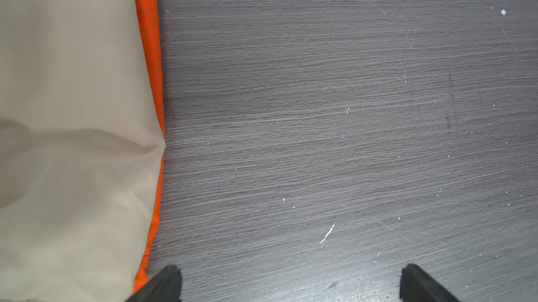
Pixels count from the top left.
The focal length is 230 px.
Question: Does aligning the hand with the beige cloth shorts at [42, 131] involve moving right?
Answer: No.

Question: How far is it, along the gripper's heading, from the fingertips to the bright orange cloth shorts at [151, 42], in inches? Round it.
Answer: Approx. 6 in.

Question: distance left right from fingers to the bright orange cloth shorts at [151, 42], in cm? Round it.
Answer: 11 cm left.

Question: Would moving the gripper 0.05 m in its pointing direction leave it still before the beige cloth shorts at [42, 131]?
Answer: Yes.

